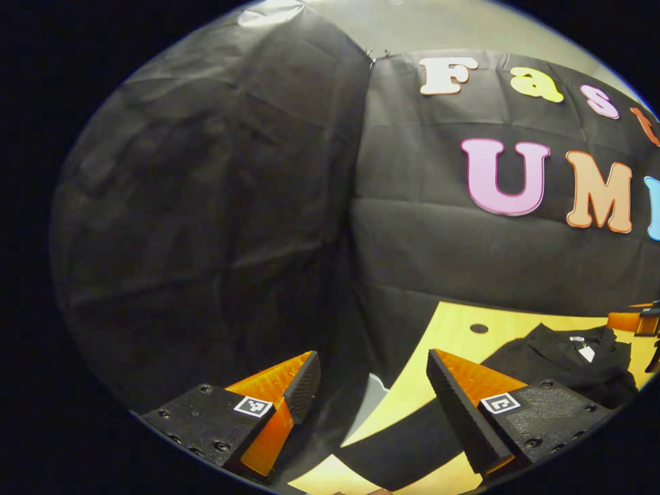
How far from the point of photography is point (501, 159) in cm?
49.3

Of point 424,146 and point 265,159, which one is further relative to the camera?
point 424,146

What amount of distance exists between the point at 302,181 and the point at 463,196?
0.51 m

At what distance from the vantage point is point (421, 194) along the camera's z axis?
27.00 inches

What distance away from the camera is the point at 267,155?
38.9 cm

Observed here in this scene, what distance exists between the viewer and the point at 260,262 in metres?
0.41

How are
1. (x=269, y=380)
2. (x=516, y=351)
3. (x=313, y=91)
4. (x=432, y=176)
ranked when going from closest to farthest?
(x=269, y=380)
(x=516, y=351)
(x=313, y=91)
(x=432, y=176)

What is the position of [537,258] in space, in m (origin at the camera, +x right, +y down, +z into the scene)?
(0.650, 0.038, 0.456)

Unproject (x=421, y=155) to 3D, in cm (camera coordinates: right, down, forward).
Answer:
(31.6, -38.6, 67.7)

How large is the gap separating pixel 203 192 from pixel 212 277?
14.8 cm

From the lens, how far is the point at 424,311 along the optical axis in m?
0.72

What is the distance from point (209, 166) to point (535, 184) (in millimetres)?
845

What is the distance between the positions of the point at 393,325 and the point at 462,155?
0.79m

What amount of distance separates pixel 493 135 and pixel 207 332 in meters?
0.98

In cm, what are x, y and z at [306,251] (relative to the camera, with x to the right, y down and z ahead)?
(-6.1, 1.3, 54.9)

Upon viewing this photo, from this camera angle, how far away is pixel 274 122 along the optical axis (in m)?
0.38

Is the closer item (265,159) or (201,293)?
(201,293)

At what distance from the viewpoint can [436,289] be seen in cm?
68.7

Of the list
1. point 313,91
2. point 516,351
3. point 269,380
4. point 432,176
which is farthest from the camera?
point 432,176

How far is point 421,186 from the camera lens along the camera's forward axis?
2.248ft

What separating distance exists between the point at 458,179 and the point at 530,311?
23.58 inches

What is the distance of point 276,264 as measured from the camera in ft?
1.49

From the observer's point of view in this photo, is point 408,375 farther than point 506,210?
No
